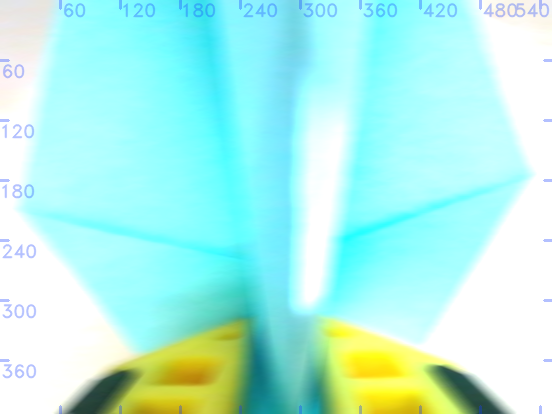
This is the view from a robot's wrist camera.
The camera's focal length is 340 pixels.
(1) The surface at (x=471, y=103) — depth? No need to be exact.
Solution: 88 millimeters
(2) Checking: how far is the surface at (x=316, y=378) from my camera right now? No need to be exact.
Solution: 71 millimeters
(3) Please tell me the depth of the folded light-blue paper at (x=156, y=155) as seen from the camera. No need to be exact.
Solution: 84 millimeters
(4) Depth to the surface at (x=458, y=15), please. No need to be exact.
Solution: 83 millimeters
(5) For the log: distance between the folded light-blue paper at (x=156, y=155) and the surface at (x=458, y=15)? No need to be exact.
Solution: 83 millimeters
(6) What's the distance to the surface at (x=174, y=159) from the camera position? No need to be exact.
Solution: 85 millimeters
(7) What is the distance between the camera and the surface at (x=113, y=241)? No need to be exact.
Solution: 87 millimeters
